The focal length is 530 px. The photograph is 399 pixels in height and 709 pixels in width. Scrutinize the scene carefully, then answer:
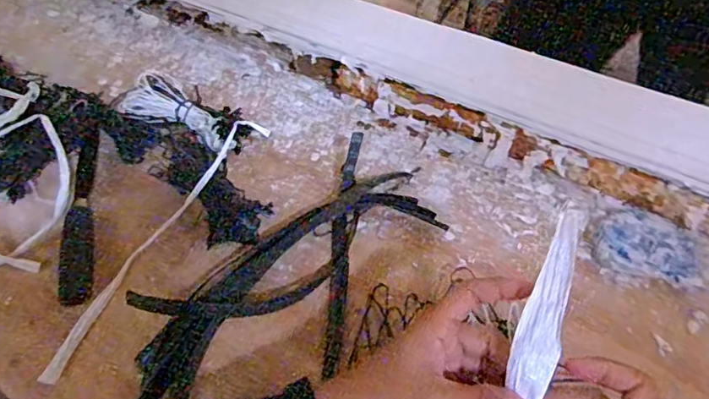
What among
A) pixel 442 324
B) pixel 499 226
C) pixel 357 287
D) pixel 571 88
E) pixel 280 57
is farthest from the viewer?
pixel 280 57

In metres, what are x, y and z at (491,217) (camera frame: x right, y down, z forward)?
(0.136, 0.017, 0.533)

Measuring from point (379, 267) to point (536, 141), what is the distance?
0.695 ft

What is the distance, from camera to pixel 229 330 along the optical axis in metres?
0.445

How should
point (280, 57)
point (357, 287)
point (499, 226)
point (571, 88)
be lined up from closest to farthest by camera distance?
point (357, 287)
point (499, 226)
point (571, 88)
point (280, 57)

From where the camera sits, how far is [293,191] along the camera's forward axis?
542 millimetres

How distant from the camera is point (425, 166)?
0.573 meters

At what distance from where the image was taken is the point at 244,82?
646 millimetres

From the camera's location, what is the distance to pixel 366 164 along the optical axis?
1.858 feet

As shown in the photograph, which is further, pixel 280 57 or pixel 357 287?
pixel 280 57

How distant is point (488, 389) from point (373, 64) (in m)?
0.387

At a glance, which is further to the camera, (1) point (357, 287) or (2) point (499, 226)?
(2) point (499, 226)

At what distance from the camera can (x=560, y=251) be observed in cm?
32.9

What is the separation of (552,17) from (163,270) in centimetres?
98.0

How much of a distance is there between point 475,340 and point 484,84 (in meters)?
0.338

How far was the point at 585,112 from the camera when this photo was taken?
0.577 metres

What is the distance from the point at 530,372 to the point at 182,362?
26.0 cm

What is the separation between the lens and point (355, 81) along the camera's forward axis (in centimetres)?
61.2

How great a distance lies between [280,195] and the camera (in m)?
0.536

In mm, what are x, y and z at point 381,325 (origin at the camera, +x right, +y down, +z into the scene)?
(22, 104, 449)

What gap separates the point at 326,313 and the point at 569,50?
0.919 m

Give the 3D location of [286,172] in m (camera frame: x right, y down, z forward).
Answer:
(-0.073, -0.030, 0.558)

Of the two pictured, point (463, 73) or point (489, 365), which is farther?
point (463, 73)
